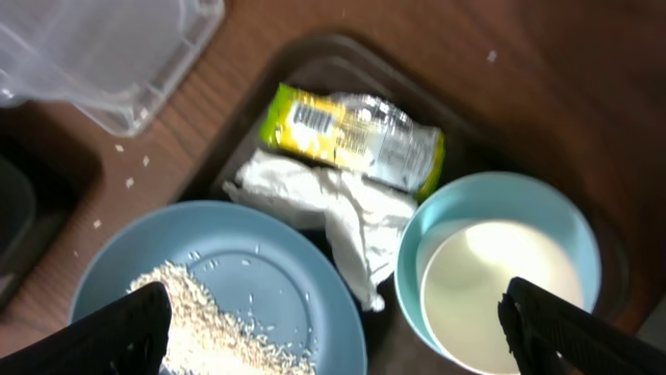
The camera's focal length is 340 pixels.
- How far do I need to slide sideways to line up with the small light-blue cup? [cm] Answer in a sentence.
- I'd say 9.6 cm right.
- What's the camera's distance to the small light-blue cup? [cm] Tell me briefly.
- Roughly 20.5 cm from the viewpoint.
